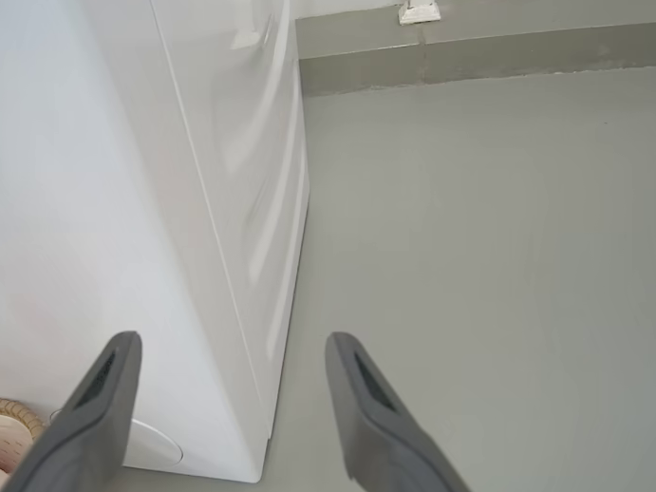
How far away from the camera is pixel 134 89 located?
178 millimetres

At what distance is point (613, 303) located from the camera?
57.7 centimetres

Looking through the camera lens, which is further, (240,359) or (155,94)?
(240,359)

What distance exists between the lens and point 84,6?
148mm

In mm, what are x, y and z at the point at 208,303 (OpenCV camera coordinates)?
(-68, 32, 259)

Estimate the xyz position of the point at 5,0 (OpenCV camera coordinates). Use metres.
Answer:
(-0.103, -0.081, 0.142)

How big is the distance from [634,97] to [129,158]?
0.959m

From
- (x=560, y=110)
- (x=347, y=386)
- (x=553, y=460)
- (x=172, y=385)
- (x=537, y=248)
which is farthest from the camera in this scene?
(x=560, y=110)

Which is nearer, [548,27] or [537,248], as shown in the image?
[537,248]

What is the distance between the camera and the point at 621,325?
554 millimetres

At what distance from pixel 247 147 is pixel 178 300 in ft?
0.514

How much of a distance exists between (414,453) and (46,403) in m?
0.347

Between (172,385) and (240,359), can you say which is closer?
(172,385)

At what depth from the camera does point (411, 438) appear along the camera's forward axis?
0.269 ft

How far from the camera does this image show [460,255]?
25.53 inches

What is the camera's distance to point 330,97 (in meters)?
1.038

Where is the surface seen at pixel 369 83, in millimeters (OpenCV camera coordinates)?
(74, -319, 1025)

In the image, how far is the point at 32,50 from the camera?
0.496ft

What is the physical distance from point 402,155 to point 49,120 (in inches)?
27.97

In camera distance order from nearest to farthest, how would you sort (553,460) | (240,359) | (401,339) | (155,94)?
1. (155,94)
2. (240,359)
3. (553,460)
4. (401,339)

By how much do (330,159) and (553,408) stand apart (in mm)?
518

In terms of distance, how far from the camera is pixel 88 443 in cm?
6.8

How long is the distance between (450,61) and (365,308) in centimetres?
61.8
